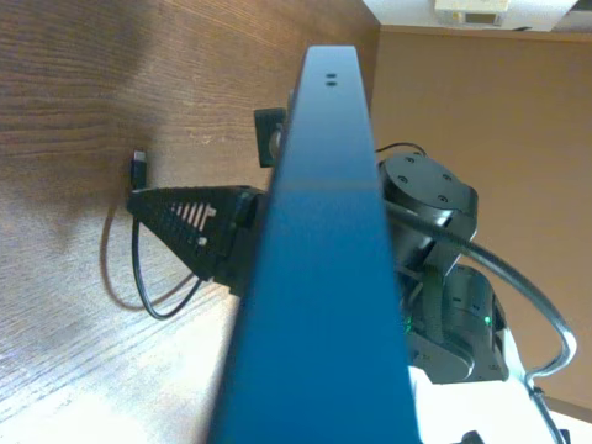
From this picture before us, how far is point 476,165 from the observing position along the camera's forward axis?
2.938 feet

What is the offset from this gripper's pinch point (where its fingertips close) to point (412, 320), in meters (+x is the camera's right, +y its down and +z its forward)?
(0.069, 0.031, 0.164)

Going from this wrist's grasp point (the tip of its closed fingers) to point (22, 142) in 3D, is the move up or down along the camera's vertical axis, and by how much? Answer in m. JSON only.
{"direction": "up", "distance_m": 0.078}

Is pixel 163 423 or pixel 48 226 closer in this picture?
pixel 48 226

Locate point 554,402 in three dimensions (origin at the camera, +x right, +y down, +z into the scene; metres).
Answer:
(0.637, 0.447, 0.920)

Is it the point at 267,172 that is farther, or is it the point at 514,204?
the point at 514,204

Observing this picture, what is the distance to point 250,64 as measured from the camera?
1.414ft

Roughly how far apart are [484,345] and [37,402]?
291 millimetres

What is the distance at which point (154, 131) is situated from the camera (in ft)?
1.056

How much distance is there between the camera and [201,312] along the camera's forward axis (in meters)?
0.427

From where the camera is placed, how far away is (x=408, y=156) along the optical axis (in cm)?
25.7

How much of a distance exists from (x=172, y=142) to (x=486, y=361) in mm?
292

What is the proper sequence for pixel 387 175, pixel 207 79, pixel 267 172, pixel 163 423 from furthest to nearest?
pixel 267 172 > pixel 163 423 > pixel 207 79 > pixel 387 175

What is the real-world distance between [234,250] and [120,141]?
0.114 m

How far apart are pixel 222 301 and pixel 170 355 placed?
0.088m

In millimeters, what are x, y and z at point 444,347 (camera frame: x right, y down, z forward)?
(97, 82, 252)

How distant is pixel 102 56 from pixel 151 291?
0.606 ft

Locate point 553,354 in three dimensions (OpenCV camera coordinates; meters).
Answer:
(0.620, 0.320, 0.901)

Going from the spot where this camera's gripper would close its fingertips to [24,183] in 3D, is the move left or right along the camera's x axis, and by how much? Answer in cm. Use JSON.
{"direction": "left", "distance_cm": 16.0}

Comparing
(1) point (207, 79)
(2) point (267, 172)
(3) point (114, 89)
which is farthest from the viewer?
(2) point (267, 172)

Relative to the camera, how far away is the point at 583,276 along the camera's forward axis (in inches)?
33.09

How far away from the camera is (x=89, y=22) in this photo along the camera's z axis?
0.256 metres

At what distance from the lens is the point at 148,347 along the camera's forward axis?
360 mm

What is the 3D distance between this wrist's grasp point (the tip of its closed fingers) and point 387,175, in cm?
15.7

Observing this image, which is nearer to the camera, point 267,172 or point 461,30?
point 267,172

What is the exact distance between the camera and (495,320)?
27.9 centimetres

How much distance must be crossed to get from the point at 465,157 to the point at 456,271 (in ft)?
2.283
